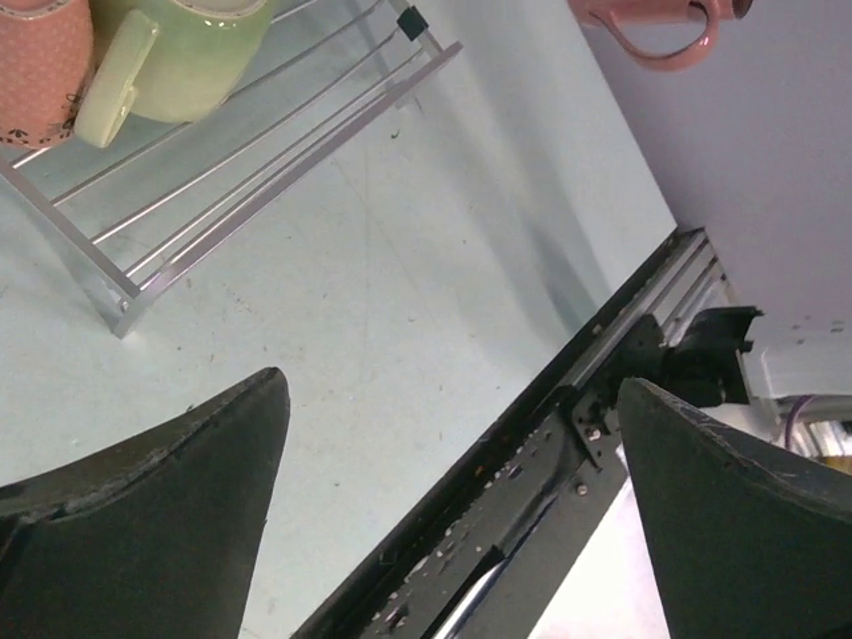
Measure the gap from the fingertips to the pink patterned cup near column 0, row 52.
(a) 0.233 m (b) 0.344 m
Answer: a
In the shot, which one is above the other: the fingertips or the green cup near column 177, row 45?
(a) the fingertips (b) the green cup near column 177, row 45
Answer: b
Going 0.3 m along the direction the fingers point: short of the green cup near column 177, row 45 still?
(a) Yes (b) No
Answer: b
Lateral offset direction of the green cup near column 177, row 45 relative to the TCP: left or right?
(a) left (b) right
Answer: a
